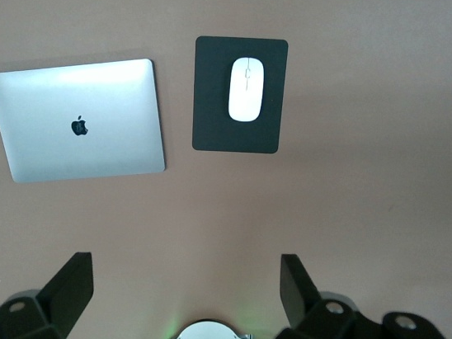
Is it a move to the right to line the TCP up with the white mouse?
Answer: yes
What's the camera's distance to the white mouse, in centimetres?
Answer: approx. 56.1 centimetres
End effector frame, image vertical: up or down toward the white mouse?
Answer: up
